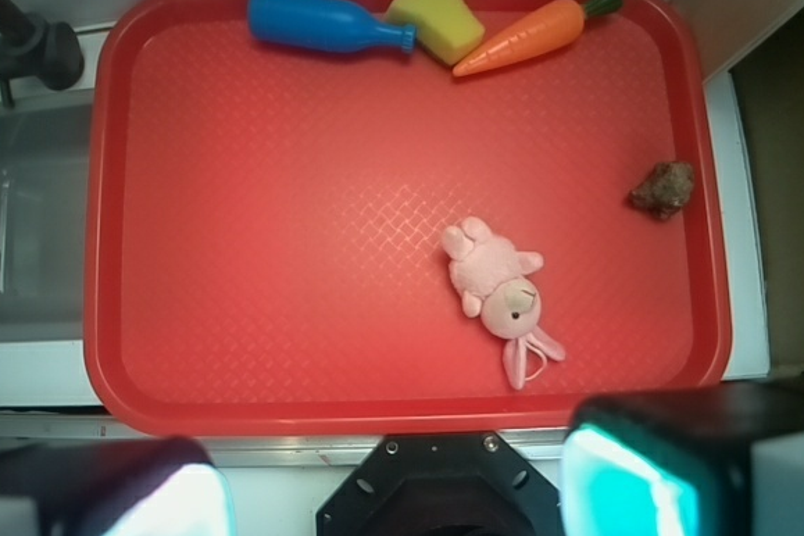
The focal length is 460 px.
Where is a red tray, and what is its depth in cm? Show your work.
Pixel: (257, 240)
Edges: (87, 209), (718, 207)
Span in pixels = √((718 − 87)² + (209 − 207)²) = 631 px
True span ≈ 42.4 cm
Distance from the camera = focal length × true span / span in pixels = 460 × 42.4 / 631 = 30.9 cm
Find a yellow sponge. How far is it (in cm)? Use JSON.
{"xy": [433, 15], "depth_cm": 29.7}
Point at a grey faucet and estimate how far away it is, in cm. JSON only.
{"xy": [21, 46], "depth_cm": 28.0}
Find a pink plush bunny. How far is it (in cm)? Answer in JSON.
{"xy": [500, 295], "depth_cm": 28.6}
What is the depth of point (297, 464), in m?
0.304
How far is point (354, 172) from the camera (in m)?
0.313
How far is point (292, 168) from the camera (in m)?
0.313
